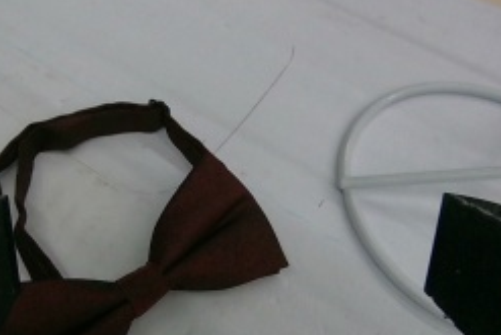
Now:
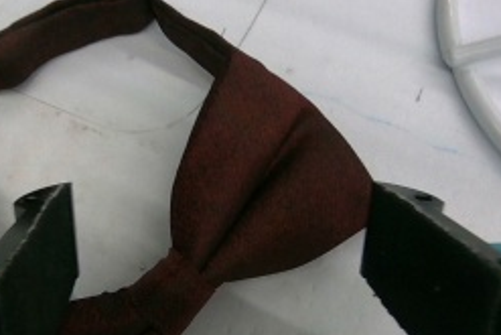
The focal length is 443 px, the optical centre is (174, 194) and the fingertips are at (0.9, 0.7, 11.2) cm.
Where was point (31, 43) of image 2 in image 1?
[84, 125]
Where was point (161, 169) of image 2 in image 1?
[150, 217]
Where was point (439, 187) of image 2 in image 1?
[324, 260]
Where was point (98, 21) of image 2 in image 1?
[128, 121]
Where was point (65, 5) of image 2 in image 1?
[111, 107]
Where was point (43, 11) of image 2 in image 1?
[96, 108]
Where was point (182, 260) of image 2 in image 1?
[153, 265]
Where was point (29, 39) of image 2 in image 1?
[83, 123]
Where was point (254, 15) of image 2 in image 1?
[227, 136]
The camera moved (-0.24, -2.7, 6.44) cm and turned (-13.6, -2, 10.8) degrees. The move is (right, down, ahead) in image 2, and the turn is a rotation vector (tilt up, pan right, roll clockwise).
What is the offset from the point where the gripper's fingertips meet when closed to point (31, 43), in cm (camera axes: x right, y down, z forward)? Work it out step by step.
In image 1: (84, 125)
Lens distortion: small
Without the rotation = (84, 125) rotated by (13.6, 2, -10.8) degrees = (73, 31)
Shift in x = 73 − 31 = 42 px
Pixels from centre = 73 − 174 = -101 px
Depth = (focal length × move right − pixels from centre × move ahead) / shift = (443 × (-0.24) − (-101) × 6.44) / 42 = (-106.32 − (-650.44)) / 42 = 544.12 / 42 = 13.0 cm
Right of the camera = (x − centre x) × depth / focal length = (31 − 174) × 13.0 / 443 = -4.2 cm
Down from the camera = (y − centre y) × depth / focal length = (43 − 194) × 13.0 / 443 = -4.4 cm
From the fingertips = (right, down, depth) − fingertips = (-4.2, -4.4, 13.0) − (0.9, 0.7, 11.2) = (-5.1, -5.1, 1.8) cm
Between the fingers? no
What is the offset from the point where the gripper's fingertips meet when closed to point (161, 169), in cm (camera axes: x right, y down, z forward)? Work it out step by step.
In image 1: (150, 217)
Lens distortion: small
Without the rotation = (150, 217) rotated by (13.6, 2, -10.8) degrees = (160, 114)
Shift in y = 114 − 169 = -55 px
Pixels from centre = 114 − 194 = -80 px
Depth = (focal length × move down − pixels from centre × move ahead) / shift = (443 × (-2.7) − (-80) × 6.44) / (-55) = (-1196.1 − (-515.2)) / (-55) = -680.9 / (-55) = 12.4 cm
Right of the camera = (x − centre x) × depth / focal length = (161 − 174) × 12.4 / 443 = -0.4 cm
Down from the camera = (y − centre y) × depth / focal length = (169 − 194) × 12.4 / 443 = -0.7 cm
From the fingertips = (right, down, depth) − fingertips = (-0.4, -0.7, 12.4) − (0.9, 0.7, 11.2) = (-1.3, -1.4, 1.2) cm
Between the fingers? no
